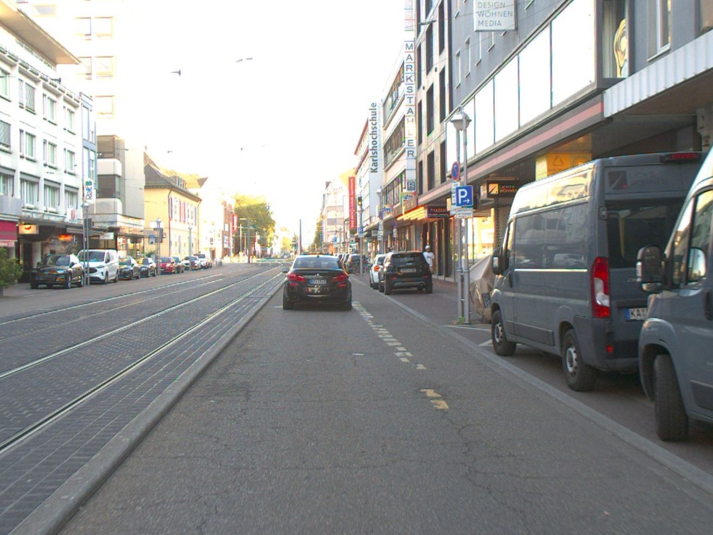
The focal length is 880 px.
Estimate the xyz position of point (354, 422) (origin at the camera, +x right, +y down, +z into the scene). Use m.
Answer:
(-0.02, 1.34, 8.08)

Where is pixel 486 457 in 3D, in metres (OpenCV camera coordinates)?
(0.98, 1.38, 6.77)

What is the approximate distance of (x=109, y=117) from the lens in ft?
246

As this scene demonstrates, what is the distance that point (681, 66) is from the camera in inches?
477

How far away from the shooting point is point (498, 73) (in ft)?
91.5

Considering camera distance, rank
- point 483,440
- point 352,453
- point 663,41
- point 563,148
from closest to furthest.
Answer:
point 352,453, point 483,440, point 663,41, point 563,148

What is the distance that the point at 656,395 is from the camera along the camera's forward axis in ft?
25.5

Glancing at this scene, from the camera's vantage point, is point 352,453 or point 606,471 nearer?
point 606,471

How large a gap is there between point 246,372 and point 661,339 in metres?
5.60

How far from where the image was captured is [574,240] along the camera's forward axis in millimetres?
9888

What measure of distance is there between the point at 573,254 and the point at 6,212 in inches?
1589

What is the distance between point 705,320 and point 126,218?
247 ft

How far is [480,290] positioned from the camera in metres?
18.8

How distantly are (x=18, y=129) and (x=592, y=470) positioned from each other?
157 ft

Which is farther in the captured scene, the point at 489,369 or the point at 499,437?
the point at 489,369

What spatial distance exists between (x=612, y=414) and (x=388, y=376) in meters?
3.19

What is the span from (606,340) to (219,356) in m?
5.83

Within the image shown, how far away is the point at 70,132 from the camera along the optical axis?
60.8 m

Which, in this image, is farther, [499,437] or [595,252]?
[595,252]

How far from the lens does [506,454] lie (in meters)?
6.83

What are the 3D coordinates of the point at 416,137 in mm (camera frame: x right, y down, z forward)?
(3756, -7791, 55494)

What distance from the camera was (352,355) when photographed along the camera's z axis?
43.5 feet

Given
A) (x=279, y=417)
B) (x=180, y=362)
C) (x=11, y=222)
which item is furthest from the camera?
(x=11, y=222)
